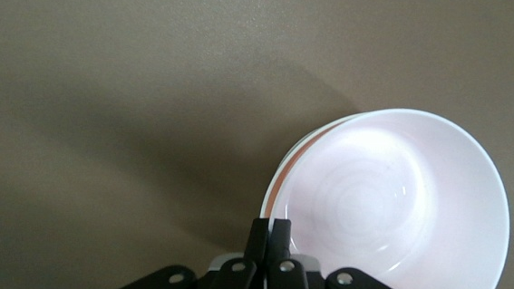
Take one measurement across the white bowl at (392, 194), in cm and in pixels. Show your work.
Real size ≈ 11.6 cm
Edges: (283, 160), (508, 241)
Apparent size = √((508 - 283)² + (241 - 160)²) = 239 px
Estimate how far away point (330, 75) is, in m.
0.219
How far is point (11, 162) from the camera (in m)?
0.196
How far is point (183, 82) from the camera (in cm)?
20.6
